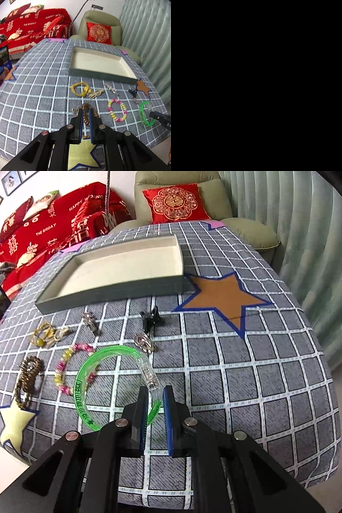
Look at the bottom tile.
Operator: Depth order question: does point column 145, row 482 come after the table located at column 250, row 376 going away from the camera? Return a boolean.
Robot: False
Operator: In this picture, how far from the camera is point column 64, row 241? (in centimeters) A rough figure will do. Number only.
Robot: 98
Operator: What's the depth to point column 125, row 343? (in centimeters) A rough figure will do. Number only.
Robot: 20
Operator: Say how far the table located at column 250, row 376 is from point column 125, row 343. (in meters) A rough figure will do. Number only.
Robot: 0.15
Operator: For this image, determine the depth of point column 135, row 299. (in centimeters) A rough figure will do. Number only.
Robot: 25
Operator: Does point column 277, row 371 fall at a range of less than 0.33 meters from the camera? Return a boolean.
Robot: True
